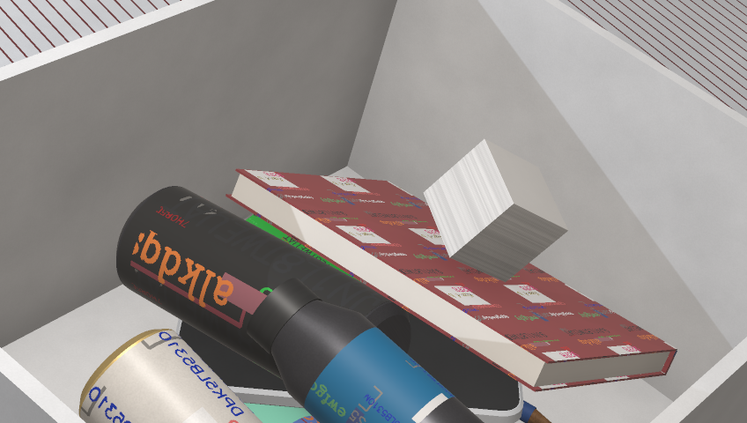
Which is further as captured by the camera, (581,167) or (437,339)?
(581,167)

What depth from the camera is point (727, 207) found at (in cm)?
80.1

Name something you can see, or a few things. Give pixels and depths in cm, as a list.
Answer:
- book (449, 291): 67.4 cm
- cube (494, 211): 68.9 cm

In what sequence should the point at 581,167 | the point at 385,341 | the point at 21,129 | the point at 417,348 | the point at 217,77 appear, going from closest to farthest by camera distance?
the point at 385,341, the point at 21,129, the point at 417,348, the point at 217,77, the point at 581,167

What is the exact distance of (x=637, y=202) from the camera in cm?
83.4

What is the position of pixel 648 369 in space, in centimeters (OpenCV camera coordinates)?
(12.4, 7.1, 72.4)

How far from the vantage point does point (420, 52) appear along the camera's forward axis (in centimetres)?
89.1

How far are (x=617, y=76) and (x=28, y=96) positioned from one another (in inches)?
11.90

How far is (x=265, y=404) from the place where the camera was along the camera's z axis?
27.58 inches

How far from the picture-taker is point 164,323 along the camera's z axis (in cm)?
81.5

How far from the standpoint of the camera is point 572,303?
0.74 metres

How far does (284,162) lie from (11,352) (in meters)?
0.20

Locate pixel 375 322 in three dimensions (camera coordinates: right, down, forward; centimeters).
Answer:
(0.1, 4.6, 66.5)

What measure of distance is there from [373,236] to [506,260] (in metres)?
0.06

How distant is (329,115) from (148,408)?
29.8 centimetres

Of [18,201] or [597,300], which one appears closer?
[18,201]

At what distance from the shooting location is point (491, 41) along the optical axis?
85.7cm

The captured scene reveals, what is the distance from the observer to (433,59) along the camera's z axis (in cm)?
88.6
